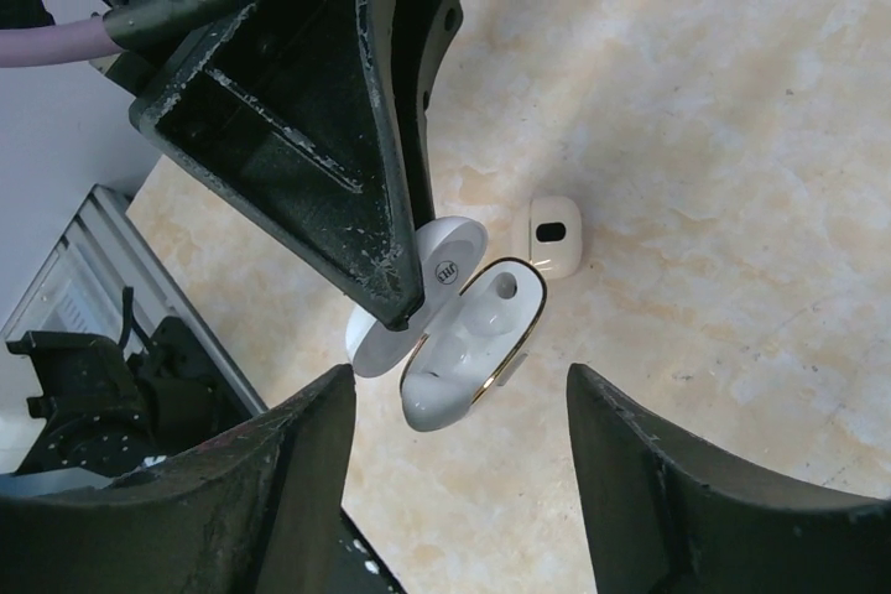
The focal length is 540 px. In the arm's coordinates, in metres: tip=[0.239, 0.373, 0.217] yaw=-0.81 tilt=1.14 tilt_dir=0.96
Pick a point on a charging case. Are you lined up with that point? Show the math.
Charging case: at (473, 322)
Going straight down, the gripper lands at: (461, 374)
Error right in the picture ~ 0.003 m
Error up in the picture ~ 0.015 m
Picture right, in the arm's axes = (cos(yaw), sin(yaw)) = (cos(-0.81), sin(-0.81)) = (0.689, -0.724)
Picture up, in the arm's axes = (-sin(yaw), cos(yaw)) = (0.724, 0.689)
Move = error right * picture right + error up * picture up = 0.003 * (0.689, -0.724) + 0.015 * (0.724, 0.689) = (0.013, 0.008) m
Goal = tip + move = (0.239, 0.373) + (0.013, 0.008) = (0.252, 0.381) m
Distance to move = sqrt(0.013**2 + 0.008**2) = 0.015 m
Lined up (within 0.02 m)? 0.015 < 0.02, so yes
